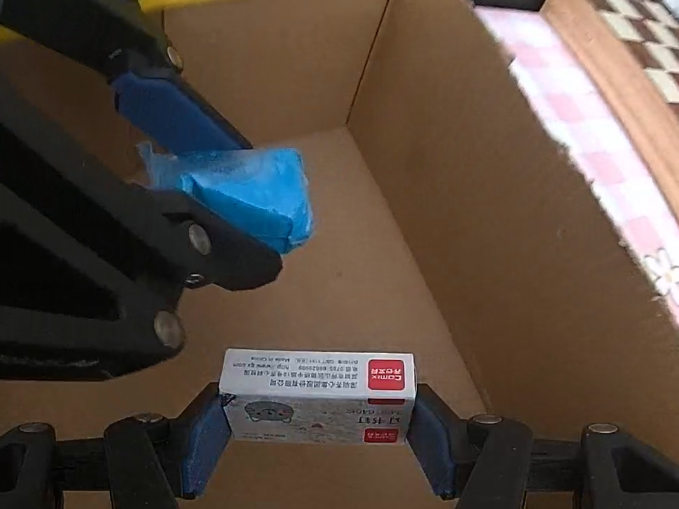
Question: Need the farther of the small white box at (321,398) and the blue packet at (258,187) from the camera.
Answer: blue packet

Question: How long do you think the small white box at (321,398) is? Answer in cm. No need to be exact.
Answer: 5

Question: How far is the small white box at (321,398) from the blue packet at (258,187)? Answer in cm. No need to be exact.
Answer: 6

